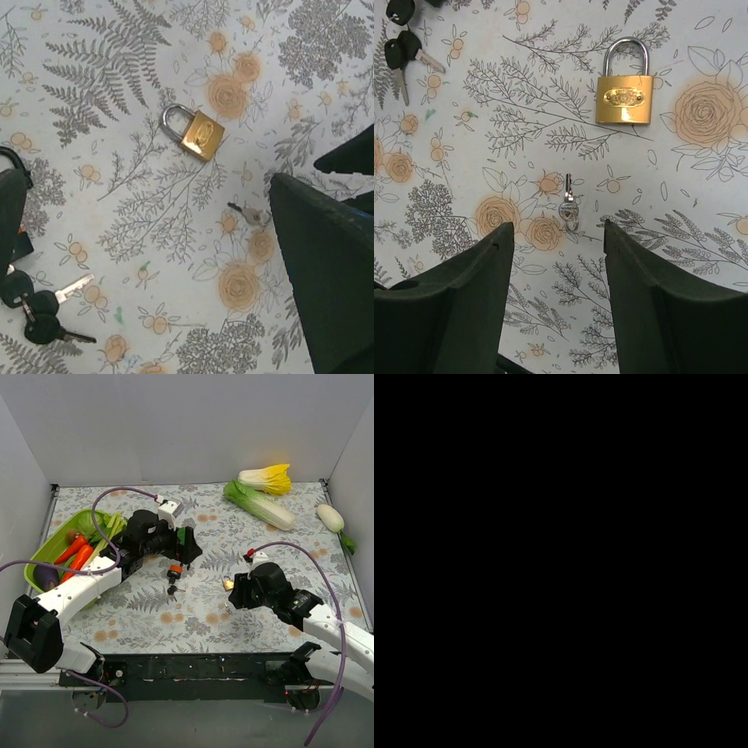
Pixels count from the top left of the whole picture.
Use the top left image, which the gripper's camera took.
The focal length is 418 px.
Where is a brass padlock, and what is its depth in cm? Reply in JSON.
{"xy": [202, 137], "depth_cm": 36.8}
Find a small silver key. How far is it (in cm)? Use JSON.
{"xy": [250, 214], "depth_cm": 37.8}
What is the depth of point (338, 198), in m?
0.418
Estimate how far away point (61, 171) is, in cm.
33.1
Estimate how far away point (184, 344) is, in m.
0.332
